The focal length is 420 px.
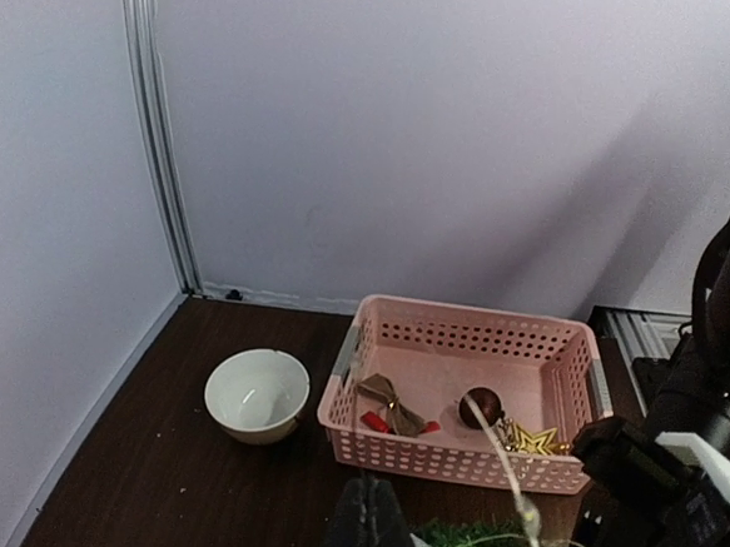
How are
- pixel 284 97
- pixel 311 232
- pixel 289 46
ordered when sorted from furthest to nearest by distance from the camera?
1. pixel 311 232
2. pixel 284 97
3. pixel 289 46

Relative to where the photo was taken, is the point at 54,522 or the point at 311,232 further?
the point at 311,232

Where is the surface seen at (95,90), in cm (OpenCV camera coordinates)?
(-35.5, -24.3, 44.5)

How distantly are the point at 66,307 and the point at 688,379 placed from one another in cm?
60.6

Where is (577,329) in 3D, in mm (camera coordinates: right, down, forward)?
(269, 70, 484)

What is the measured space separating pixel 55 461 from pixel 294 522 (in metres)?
0.324

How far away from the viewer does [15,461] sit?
1.105ft

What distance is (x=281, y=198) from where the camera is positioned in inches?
24.28

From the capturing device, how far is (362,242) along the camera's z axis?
2.085ft

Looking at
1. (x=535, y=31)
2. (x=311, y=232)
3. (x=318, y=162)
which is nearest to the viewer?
(x=535, y=31)

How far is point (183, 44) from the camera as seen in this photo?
504 millimetres

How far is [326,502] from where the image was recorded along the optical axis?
1.259ft

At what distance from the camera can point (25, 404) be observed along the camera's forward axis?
36.5cm

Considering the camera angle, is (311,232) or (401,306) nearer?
(401,306)

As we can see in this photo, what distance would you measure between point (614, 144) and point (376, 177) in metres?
0.336

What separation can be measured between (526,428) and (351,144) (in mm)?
427

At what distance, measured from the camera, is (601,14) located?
39.7 centimetres

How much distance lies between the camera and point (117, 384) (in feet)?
1.673

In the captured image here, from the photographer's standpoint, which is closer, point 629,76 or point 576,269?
point 629,76

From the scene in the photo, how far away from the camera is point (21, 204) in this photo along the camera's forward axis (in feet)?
1.173

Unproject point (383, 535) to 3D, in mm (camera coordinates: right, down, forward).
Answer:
(3, 48, 67)

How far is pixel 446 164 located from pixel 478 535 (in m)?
0.448

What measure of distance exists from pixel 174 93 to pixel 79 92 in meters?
0.156
